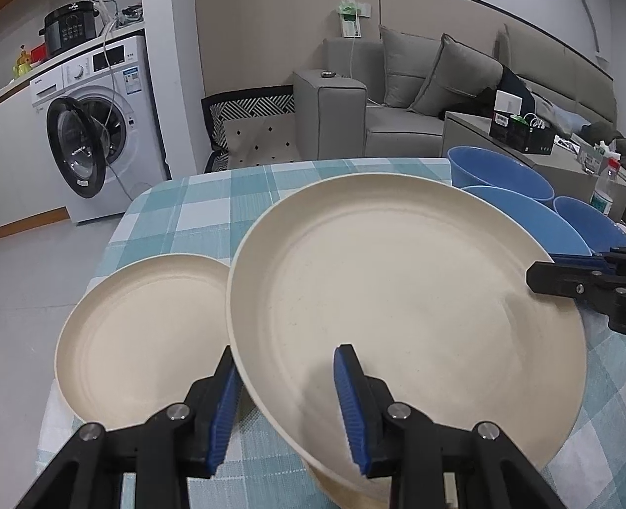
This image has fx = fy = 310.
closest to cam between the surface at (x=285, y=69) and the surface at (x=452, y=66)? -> surface at (x=452, y=66)
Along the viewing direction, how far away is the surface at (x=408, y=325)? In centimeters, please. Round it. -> 15
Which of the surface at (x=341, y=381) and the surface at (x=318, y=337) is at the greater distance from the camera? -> surface at (x=318, y=337)
